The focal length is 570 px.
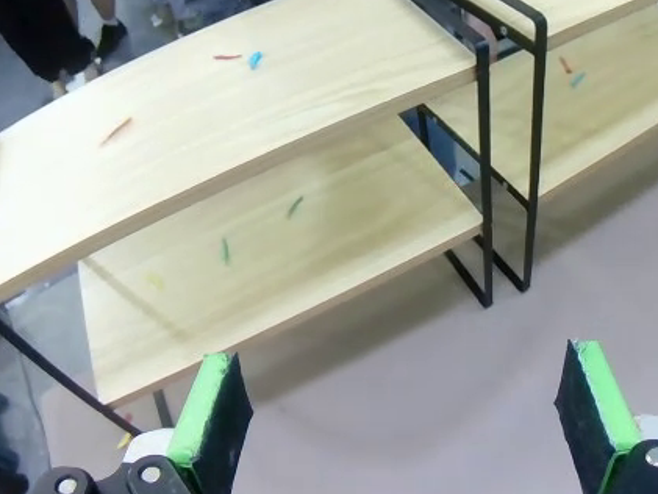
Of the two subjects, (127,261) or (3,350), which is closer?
(127,261)

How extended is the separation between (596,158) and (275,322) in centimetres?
35.4

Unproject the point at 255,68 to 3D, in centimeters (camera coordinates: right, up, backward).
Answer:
(-5.9, 13.8, -42.6)

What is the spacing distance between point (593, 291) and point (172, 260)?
473 mm

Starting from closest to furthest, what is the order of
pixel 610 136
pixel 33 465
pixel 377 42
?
pixel 377 42 < pixel 610 136 < pixel 33 465

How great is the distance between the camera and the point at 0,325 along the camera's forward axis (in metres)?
0.38

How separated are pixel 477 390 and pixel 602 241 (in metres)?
0.25

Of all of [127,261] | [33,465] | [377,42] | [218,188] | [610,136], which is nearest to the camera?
[218,188]

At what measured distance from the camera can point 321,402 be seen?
61.7cm

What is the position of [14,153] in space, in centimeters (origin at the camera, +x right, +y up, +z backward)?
(-28.0, 7.7, -44.6)

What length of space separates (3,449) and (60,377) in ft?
4.35

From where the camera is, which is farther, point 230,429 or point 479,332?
point 479,332

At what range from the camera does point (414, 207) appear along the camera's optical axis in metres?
0.55

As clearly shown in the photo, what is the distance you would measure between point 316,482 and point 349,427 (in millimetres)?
70

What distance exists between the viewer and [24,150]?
44.3cm

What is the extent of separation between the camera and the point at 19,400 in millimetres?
1570

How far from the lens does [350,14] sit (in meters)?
0.44

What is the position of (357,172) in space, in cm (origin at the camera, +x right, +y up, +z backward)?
(2.9, 7.8, -59.2)

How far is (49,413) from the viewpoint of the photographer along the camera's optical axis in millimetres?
674

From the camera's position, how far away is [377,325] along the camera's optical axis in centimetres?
65.7

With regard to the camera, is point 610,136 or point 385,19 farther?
point 610,136

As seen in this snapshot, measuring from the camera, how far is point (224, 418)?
0.417 ft

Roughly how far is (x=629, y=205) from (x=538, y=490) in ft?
1.27
